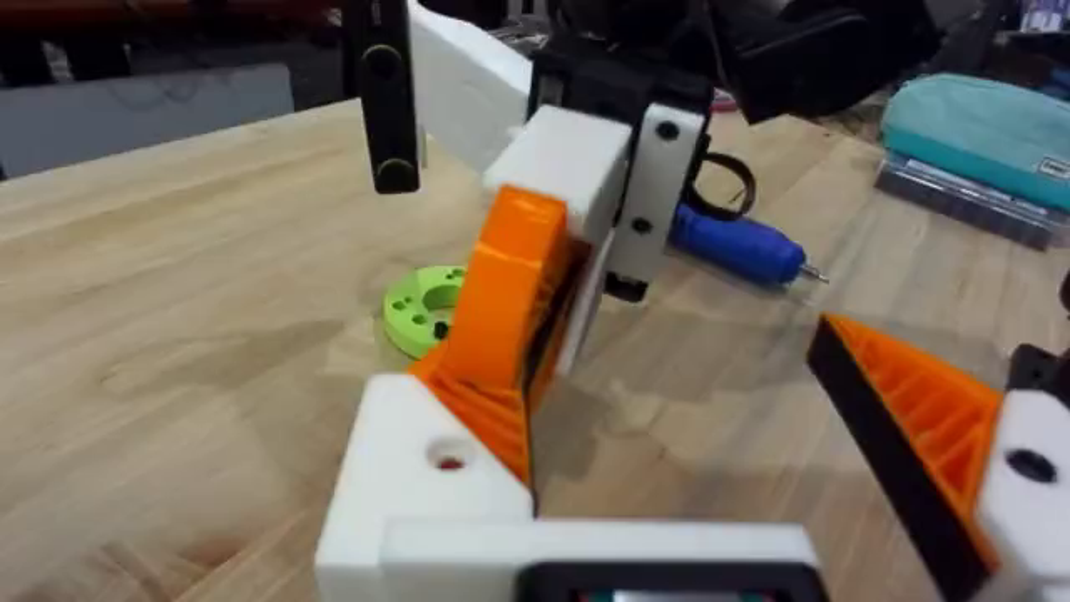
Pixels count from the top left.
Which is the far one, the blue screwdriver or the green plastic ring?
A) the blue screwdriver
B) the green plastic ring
A
